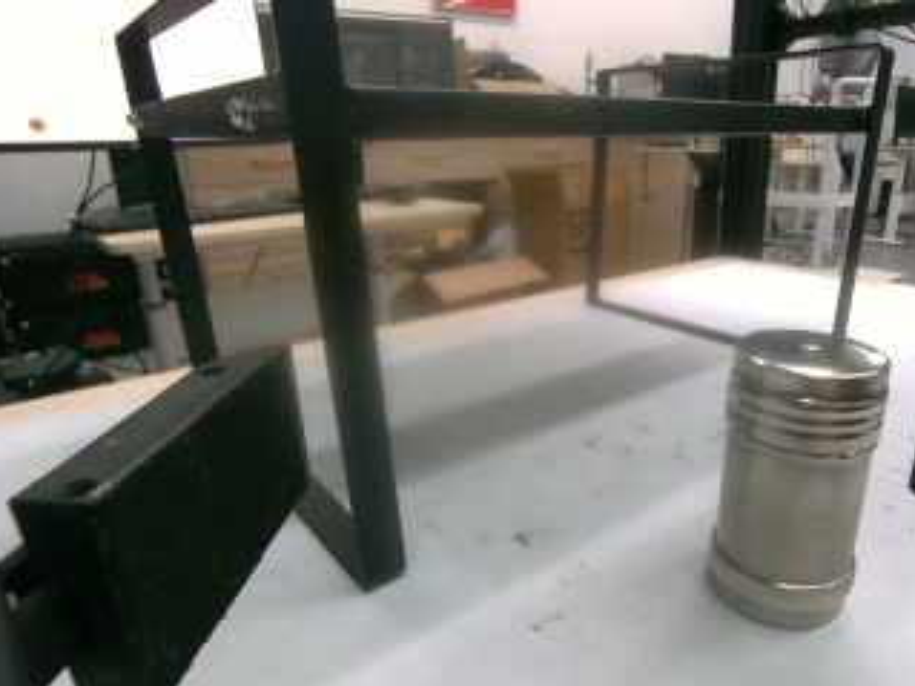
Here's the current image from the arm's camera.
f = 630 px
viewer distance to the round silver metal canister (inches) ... 6.1
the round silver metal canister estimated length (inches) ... 3.3
